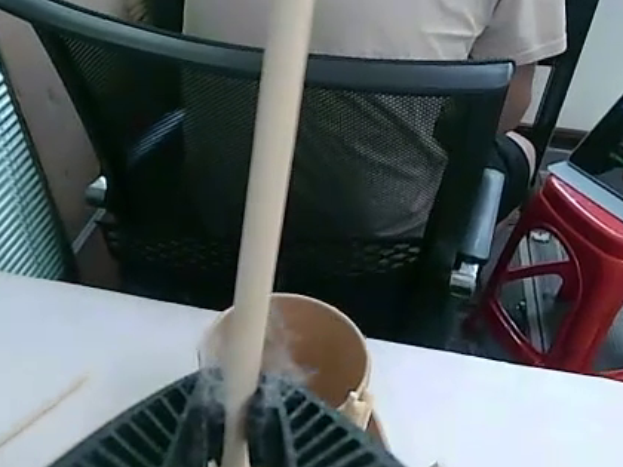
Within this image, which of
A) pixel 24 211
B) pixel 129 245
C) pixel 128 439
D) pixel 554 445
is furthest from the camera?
pixel 24 211

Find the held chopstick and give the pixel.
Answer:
(270,147)

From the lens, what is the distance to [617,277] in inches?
45.63

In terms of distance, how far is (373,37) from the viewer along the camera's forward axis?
0.707 meters

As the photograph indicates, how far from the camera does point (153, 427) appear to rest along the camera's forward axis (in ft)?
0.366

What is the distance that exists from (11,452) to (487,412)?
0.346 meters

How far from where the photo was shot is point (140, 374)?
20.15 inches

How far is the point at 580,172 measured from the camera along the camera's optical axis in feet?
4.169

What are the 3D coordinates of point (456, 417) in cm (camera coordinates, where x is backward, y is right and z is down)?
(-50.0, 10.5, 13.5)

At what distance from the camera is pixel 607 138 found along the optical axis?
50.70 inches

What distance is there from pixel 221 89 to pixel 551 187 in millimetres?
802

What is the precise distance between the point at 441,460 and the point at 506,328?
3.223ft

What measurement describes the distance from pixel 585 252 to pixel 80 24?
36.53 inches

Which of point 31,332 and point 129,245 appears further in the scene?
point 129,245

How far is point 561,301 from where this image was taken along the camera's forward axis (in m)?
1.543

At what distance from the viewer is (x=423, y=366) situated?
1.750 feet

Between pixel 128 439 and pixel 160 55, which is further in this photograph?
pixel 160 55

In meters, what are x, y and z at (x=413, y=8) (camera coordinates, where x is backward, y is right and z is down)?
(-0.705, 0.100, -0.225)
